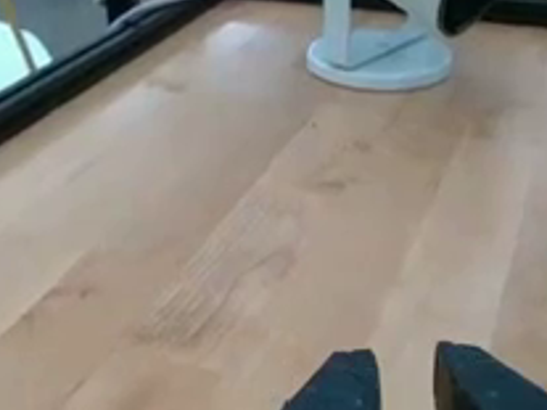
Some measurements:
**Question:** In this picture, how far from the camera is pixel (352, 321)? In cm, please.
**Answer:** 36.7 centimetres

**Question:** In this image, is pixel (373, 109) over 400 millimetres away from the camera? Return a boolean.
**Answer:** true

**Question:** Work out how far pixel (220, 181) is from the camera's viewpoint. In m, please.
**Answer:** 0.485 metres

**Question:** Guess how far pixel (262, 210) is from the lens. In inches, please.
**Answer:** 17.8 inches

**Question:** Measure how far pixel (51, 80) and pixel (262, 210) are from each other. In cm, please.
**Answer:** 21.8 centimetres

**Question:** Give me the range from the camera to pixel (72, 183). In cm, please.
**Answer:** 48.8 centimetres

